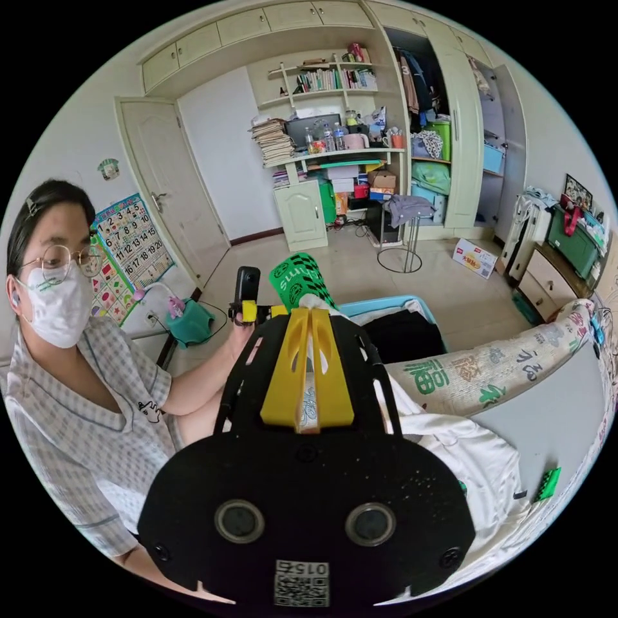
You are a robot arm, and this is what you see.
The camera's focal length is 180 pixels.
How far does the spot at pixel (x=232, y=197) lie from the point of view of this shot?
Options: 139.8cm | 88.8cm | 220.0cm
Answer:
220.0cm
